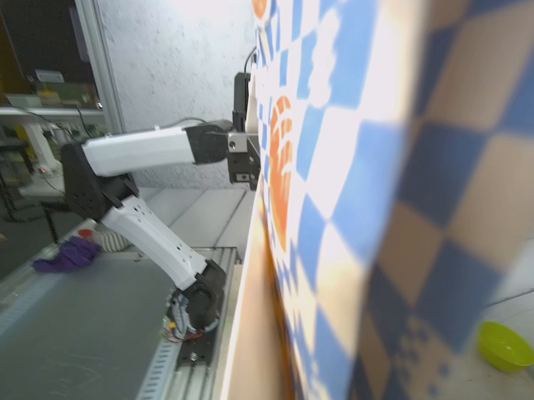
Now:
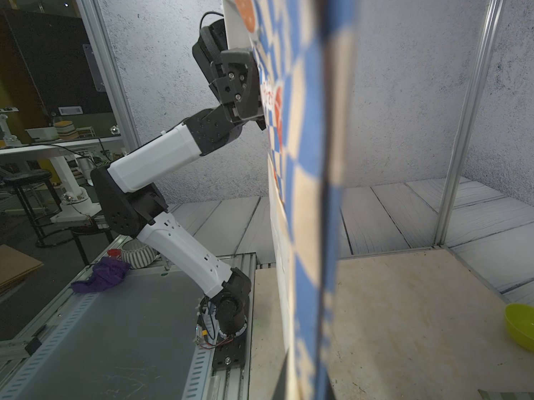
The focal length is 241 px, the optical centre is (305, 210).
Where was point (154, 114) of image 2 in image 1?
[141, 91]
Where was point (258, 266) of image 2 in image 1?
[237, 261]
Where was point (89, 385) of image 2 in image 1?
[38, 371]
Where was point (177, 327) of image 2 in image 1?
[144, 317]
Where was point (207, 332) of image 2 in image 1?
[175, 325]
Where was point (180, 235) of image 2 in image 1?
[152, 222]
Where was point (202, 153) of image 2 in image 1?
moved
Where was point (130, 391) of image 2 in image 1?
[84, 381]
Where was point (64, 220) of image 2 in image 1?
[35, 194]
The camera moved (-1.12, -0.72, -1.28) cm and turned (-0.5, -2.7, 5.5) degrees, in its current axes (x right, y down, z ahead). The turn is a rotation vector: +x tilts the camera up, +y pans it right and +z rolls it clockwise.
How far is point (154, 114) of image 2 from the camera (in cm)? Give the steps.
Same point in image 1: (141, 91)
Lens distortion: small, but non-square pixels can throw off triangulation
Depth by eye ≈ 63.5 cm
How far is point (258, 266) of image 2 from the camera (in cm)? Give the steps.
Same point in image 1: (237, 261)
Lens distortion: small
Corrected for the turn = (237, 261) rotated by (0.5, 2.7, -5.5) degrees = (254, 264)
Shift in x = 254 − 258 = -4 px, too small to triangulate
Depth by eye ≈ 79.8 cm
